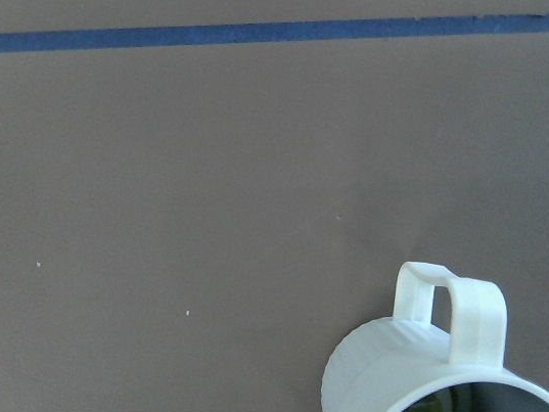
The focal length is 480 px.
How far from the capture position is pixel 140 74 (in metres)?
0.244

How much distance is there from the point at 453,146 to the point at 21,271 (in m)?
0.229

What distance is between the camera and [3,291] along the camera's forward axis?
241 mm

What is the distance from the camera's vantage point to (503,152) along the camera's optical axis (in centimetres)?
24.6

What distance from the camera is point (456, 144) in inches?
9.68

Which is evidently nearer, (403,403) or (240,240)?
(403,403)

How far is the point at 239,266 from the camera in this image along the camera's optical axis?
0.243m

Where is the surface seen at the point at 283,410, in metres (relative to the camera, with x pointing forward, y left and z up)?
(0.243, -0.005, -0.105)

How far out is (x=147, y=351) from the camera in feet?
0.794

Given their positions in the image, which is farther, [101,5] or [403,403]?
[101,5]

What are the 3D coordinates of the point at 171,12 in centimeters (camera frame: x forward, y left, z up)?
(24.5, 5.3, 9.9)

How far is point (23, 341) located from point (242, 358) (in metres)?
0.111

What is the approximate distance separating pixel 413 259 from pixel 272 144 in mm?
94

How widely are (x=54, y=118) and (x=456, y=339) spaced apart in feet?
0.696

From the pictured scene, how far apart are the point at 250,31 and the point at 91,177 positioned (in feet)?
0.362

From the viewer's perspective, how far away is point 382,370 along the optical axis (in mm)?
180

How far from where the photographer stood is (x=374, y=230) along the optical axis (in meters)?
0.245

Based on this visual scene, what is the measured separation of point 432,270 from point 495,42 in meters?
0.124

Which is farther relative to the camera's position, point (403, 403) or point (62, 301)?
point (62, 301)

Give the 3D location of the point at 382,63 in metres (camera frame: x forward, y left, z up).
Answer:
(0.246, -0.056, 0.074)

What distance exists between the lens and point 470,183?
0.246m
